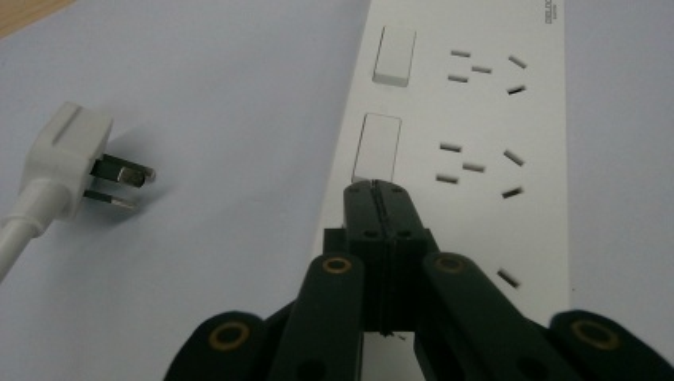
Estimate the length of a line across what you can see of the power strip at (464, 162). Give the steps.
True size ≈ 8.5 cm
Endpoints: (334, 162), (565, 162)
Size in the image = 565 - 334 = 231 px
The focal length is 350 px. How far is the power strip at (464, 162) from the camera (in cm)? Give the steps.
Depth = focal length · true size / size in the image = 350 · 8.5 / 231 = 12.9 cm
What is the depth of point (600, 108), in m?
0.162
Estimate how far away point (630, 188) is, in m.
0.149
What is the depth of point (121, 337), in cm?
13.1
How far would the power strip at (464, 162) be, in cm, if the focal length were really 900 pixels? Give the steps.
Depth = focal length · true size / size in the image = 900 · 8.5 / 231 = 33.1 cm
